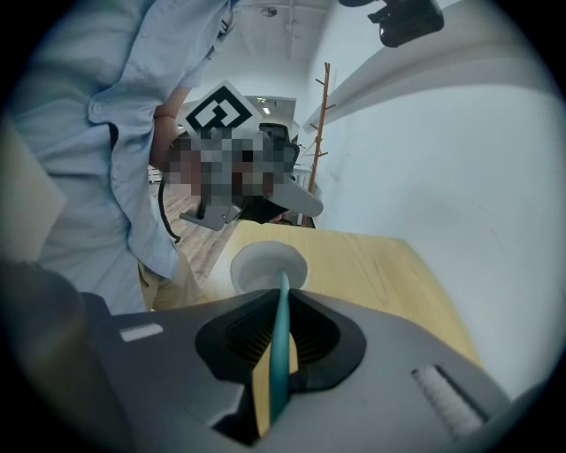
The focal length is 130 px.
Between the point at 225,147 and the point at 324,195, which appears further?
the point at 324,195

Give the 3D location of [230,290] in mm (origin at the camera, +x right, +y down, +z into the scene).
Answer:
(-97, 117, 216)

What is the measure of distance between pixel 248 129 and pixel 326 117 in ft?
5.975

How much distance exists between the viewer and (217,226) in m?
0.152

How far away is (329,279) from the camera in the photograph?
0.854 feet

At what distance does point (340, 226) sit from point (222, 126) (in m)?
1.014

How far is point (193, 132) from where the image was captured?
9.3 cm

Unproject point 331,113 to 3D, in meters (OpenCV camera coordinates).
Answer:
(0.517, -1.233, 1.177)

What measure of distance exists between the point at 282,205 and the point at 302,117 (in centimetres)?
338.7

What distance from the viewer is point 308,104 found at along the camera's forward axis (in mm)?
1823

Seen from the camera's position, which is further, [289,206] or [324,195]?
[324,195]

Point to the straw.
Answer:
(279, 353)

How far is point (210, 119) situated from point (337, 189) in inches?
44.70

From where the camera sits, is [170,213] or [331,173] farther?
[170,213]

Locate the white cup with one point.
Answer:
(242,265)

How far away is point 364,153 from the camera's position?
2.207 ft

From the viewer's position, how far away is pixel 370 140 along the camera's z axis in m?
0.601

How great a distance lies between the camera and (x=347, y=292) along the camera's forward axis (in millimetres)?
234

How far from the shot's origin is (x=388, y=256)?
33.1 cm
